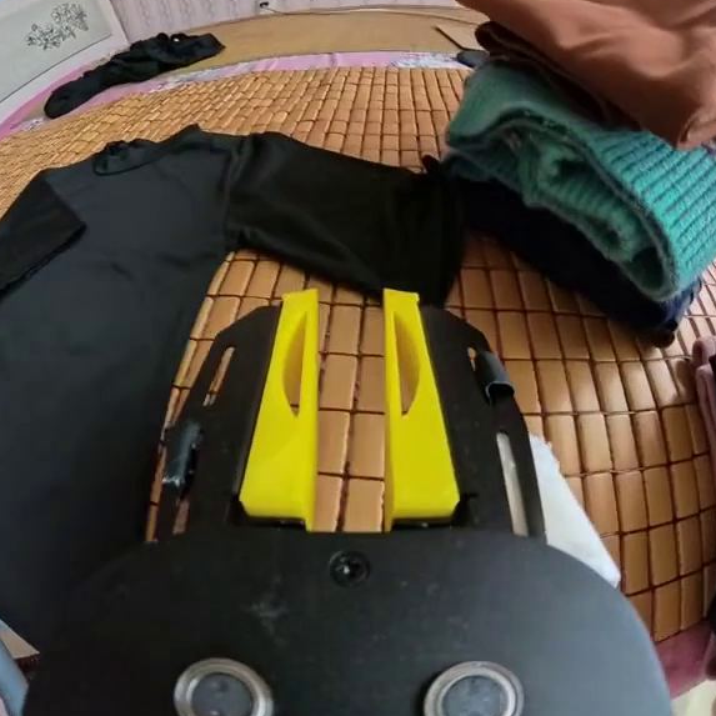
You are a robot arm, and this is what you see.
Q: Camera-wise, the spot at pixel (560, 249) or the spot at pixel (387, 54), which is closer?
A: the spot at pixel (560, 249)
Q: Compute the norm of the vector from the spot at pixel (135, 320) to the spot at pixel (387, 54). Use inches. A rough figure will do.
A: 37in
Q: How distant is the spot at pixel (560, 249) from the spot at pixel (431, 24) in inches? A rough figure will do.
A: 51in
Q: distance from the spot at pixel (170, 149) to the spot at pixel (596, 76) in inches? A rough figure will do.
A: 24in
Q: Next: the spot at pixel (121, 259) or the spot at pixel (431, 24), which is closer to the camera?
A: the spot at pixel (121, 259)
